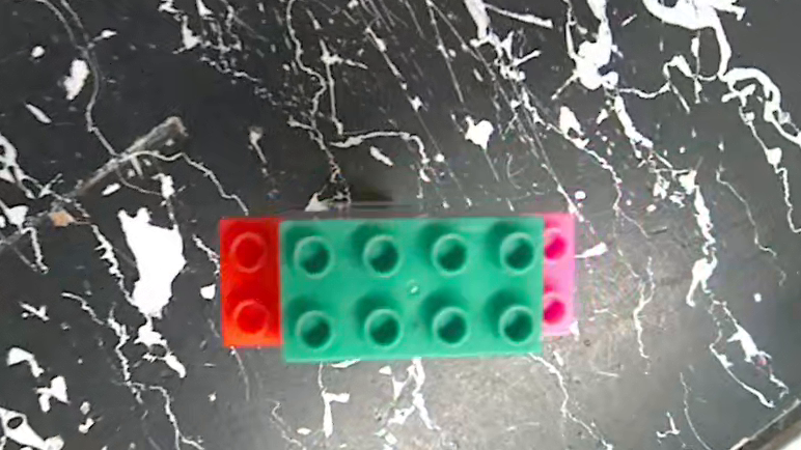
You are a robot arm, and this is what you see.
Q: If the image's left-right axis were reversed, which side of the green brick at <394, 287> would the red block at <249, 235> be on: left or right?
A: right
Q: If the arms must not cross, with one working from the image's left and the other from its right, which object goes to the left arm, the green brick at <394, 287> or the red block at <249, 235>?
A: the red block
